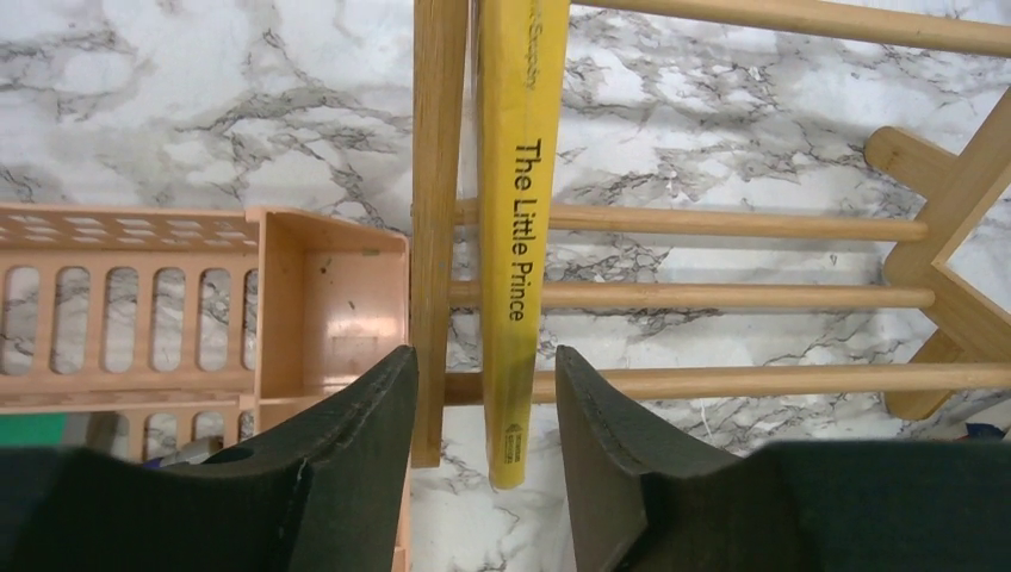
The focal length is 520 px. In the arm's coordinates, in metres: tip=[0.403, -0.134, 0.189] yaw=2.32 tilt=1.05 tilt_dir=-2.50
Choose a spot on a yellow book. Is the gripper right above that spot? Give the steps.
Yellow book: pixel (521, 24)
Spot straight below the gripper: (485, 357)
Gap right in the image ~ -0.004 m
Gap up in the image ~ 0.056 m
Image right, in the arm's axes = (cos(yaw), sin(yaw)) = (cos(2.32), sin(2.32)) = (-0.681, 0.732)
Image up, in the arm's axes = (-sin(yaw), cos(yaw)) = (-0.732, -0.681)
Move = gap right * image right + gap up * image up = -0.004 * (-0.681, 0.732) + 0.056 * (-0.732, -0.681) = (-0.038, -0.041) m
Goal = tip + move = (0.403, -0.134) + (-0.038, -0.041) = (0.365, -0.175) m
Distance to move = sqrt((-0.038)**2 + (-0.041)**2) = 0.056 m
Lined up (within 0.02 m)? 0.056 >= 0.02, so no
